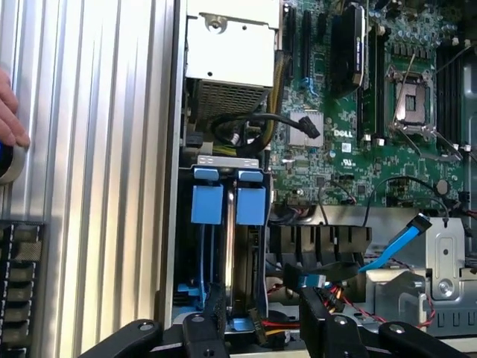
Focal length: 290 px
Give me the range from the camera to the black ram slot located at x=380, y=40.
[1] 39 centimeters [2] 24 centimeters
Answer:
[1] 39 centimeters
